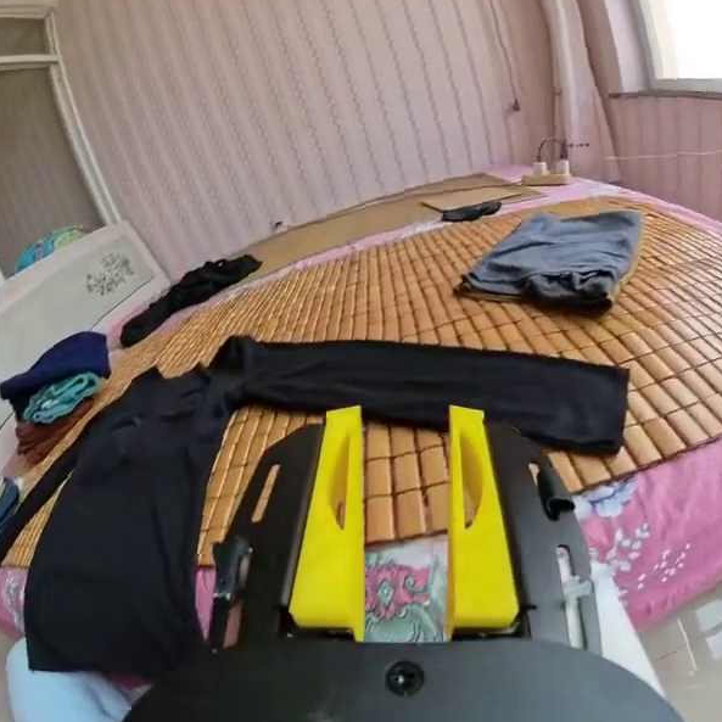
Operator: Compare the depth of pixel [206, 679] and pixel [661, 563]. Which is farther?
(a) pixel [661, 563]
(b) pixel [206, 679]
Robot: a
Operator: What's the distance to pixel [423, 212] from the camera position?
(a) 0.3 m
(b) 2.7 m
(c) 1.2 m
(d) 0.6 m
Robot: c
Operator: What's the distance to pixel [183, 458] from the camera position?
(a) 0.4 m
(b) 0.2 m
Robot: a
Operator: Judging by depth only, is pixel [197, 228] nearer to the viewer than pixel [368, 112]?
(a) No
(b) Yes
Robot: a
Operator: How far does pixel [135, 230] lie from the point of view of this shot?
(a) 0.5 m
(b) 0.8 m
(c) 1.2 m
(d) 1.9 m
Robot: d
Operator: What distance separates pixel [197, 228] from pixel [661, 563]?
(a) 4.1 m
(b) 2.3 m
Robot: b
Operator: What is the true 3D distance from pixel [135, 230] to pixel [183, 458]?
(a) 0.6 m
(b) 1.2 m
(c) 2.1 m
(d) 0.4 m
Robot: c
